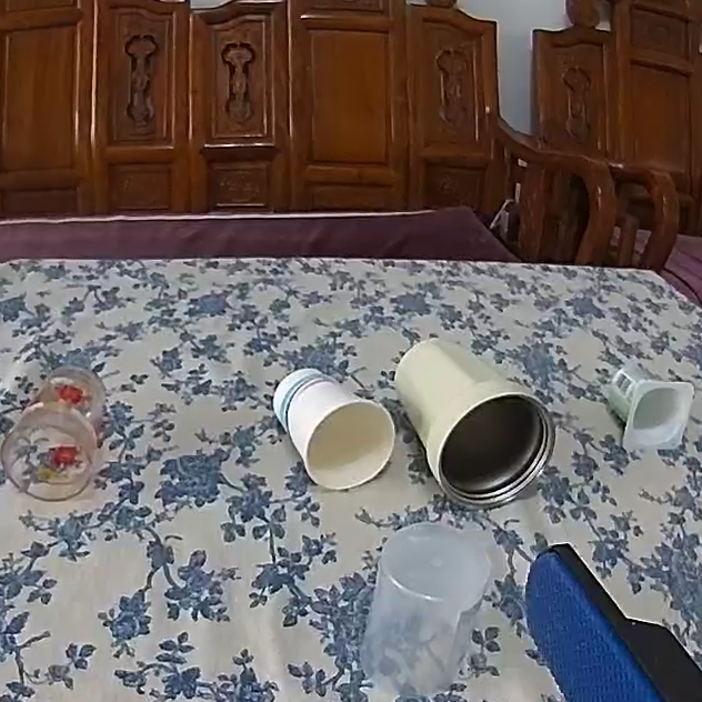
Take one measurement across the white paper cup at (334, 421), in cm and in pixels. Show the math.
Real size ≈ 6.6 cm
Edges: (307, 473), (351, 389)
Size in pixels = √((351 − 307)² + (473 − 389)²) = 95 px
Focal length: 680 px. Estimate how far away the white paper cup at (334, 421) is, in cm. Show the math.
Distance from the camera = focal length × real size / size in pixels = 680 × 6.6 / 95 = 47.2 cm
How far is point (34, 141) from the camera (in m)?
1.465
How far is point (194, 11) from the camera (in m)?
1.394
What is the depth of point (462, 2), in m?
1.397
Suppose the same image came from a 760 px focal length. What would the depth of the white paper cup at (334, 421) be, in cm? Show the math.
Distance from the camera = focal length × real size / size in pixels = 760 × 6.6 / 95 = 52.8 cm
